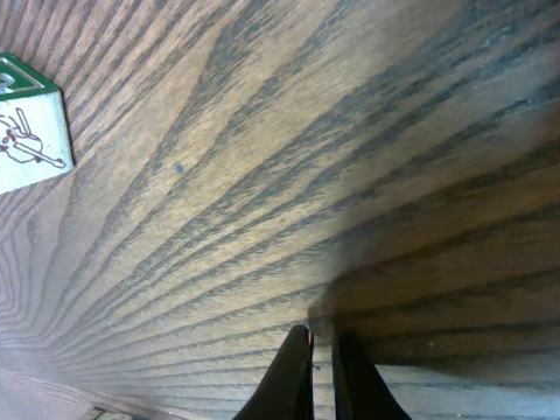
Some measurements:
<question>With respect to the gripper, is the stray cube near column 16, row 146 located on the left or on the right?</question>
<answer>Easy: left.</answer>
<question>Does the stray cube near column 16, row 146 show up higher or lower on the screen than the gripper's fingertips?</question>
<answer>The stray cube near column 16, row 146 is higher in the image.</answer>
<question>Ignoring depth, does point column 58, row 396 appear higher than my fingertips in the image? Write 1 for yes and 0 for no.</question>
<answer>0.</answer>
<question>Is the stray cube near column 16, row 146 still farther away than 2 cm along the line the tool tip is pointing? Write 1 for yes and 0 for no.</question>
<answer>1</answer>
